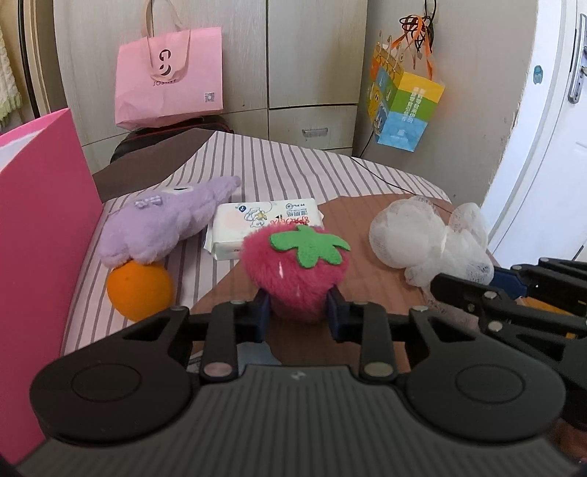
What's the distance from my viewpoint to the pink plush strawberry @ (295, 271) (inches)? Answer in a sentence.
The camera is 5.3 inches from the pink plush strawberry @ (295, 271).

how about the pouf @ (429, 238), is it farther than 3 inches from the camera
yes

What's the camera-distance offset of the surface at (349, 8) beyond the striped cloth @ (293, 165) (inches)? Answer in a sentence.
Depth difference is 15.0 inches.

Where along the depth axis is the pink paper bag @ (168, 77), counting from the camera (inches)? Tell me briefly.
23.6 inches from the camera.

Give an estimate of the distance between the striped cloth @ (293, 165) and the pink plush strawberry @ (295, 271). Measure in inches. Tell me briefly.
roughly 7.5 inches

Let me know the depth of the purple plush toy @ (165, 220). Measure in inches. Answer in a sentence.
It's roughly 5.8 inches from the lens.

